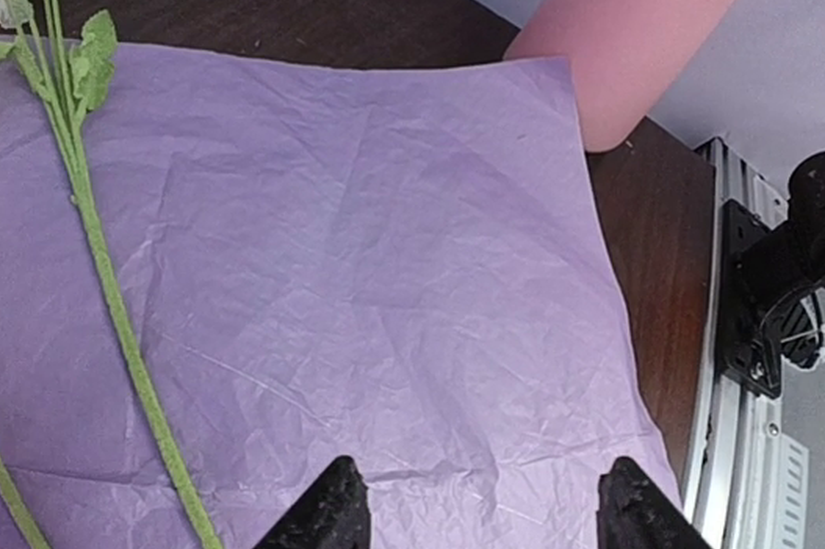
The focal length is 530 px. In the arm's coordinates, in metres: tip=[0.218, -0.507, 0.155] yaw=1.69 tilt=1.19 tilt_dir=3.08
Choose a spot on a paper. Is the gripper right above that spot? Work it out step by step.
Paper: at (365, 274)
Where the gripper would land: (347, 536)
Offset right in the image ~ -0.009 m (measured parallel to the ground, though from here the point appears right of the landing spot)
Offset up in the image ~ 0.130 m
Image right, in the arm's axes = (cos(yaw), sin(yaw)) = (cos(1.69), sin(1.69)) = (-0.119, 0.993)
Image up, in the arm's axes = (-sin(yaw), cos(yaw)) = (-0.993, -0.119)
Move = offset right * image right + offset up * image up = -0.009 * (-0.119, 0.993) + 0.130 * (-0.993, -0.119) = (-0.128, -0.024) m
New position = tip + move = (0.218, -0.507) + (-0.128, -0.024) = (0.090, -0.531) m
Length of the move = sqrt((-0.128)**2 + (-0.024)**2) = 0.130 m
Lined up (within 0.02 m)? 0.130 >= 0.02, so no
